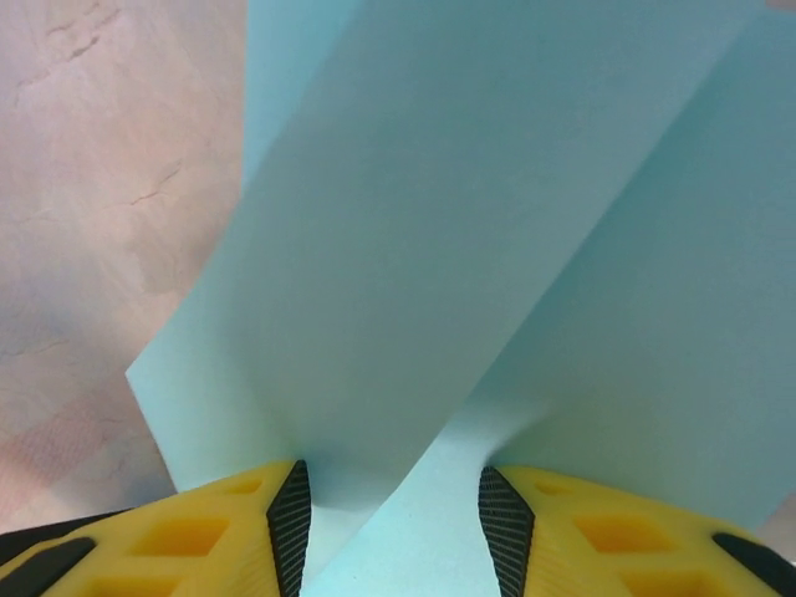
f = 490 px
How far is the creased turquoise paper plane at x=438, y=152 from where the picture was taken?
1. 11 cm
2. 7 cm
2
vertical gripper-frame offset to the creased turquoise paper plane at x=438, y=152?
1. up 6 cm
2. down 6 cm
1
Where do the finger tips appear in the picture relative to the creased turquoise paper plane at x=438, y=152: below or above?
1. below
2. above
1
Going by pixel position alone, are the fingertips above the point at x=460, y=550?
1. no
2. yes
2
